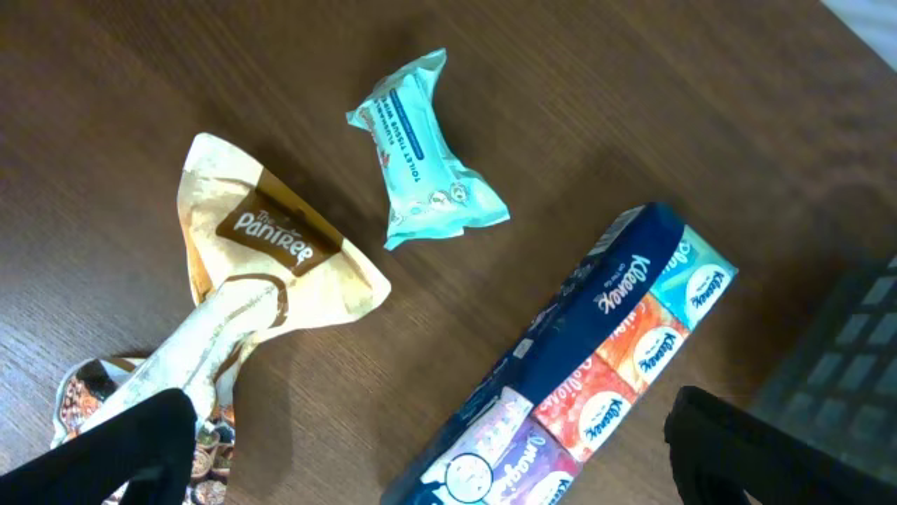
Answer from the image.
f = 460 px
**Question:** What's the straight-line gap from fingertip to the small teal wipes packet at [443, 201]?
a. 13.7 centimetres b. 9.5 centimetres c. 19.8 centimetres
**Answer:** c

**Question:** The beige snack bag at [285, 279] closer than 30 centimetres to the fingertips?
a. No b. Yes
**Answer:** b

